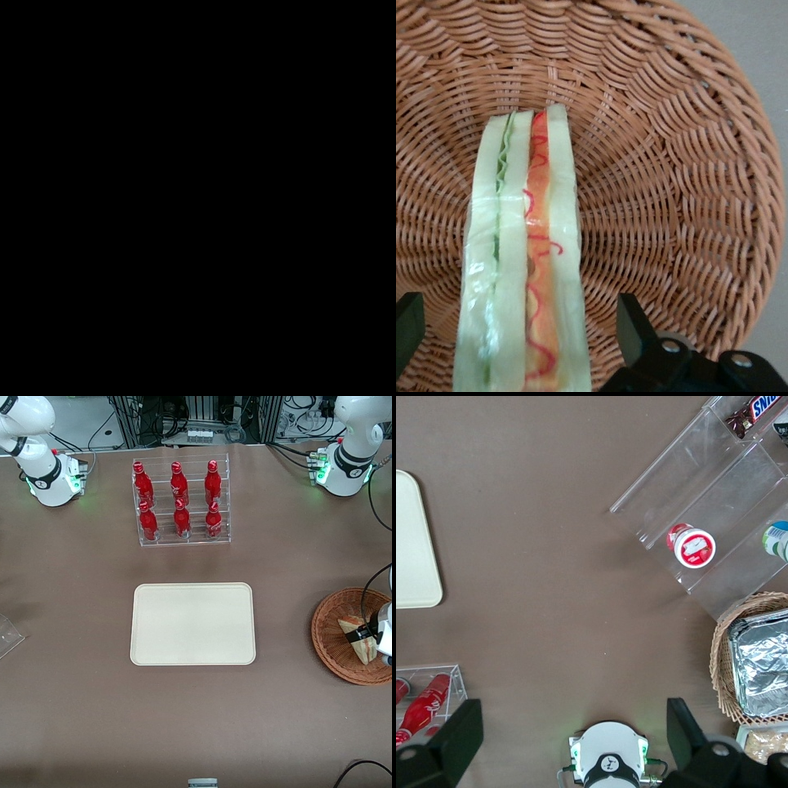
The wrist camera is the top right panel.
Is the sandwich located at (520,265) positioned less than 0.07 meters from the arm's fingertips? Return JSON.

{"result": true}

